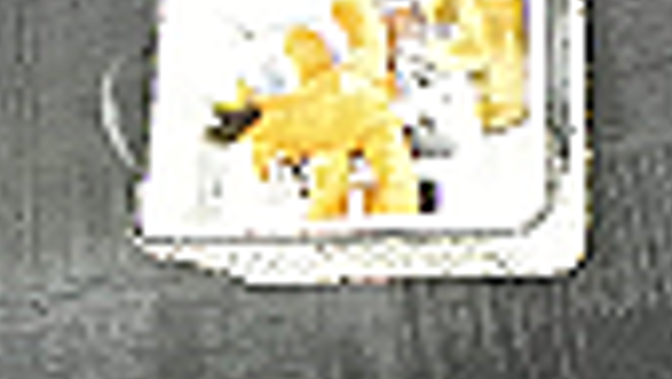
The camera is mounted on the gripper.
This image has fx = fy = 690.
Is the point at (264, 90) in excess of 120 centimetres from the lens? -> no
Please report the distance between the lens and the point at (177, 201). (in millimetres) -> 690 millimetres
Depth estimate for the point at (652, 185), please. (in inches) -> 25 inches
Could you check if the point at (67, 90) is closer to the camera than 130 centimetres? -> yes
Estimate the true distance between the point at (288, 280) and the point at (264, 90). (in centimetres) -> 20 centimetres
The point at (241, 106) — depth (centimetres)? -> 62 centimetres
